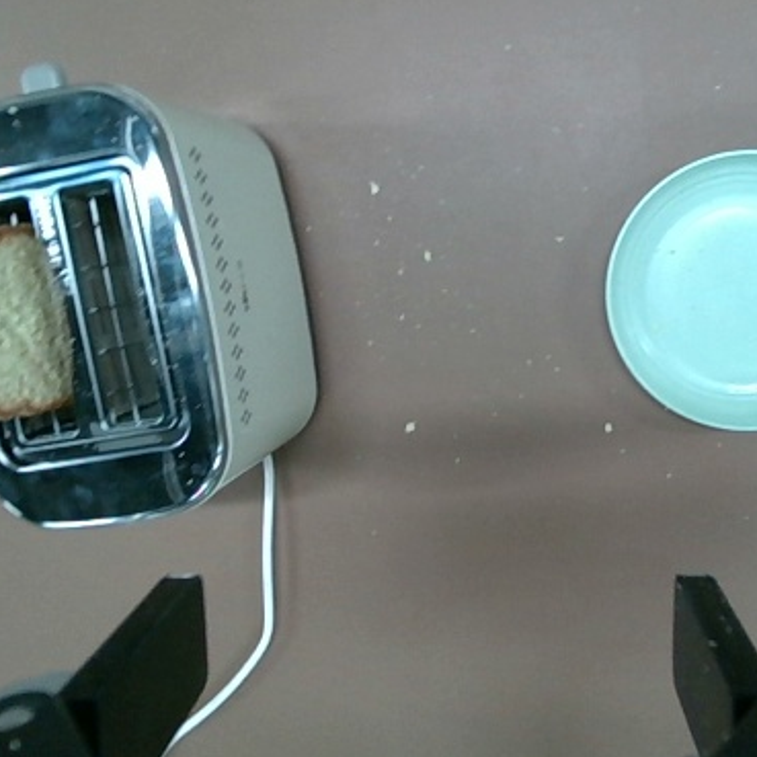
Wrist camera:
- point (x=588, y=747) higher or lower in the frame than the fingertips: lower
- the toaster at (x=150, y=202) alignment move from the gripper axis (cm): 17.7 left / 8.8 up
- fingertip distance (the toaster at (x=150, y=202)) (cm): 33.9
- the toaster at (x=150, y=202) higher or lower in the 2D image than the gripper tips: higher
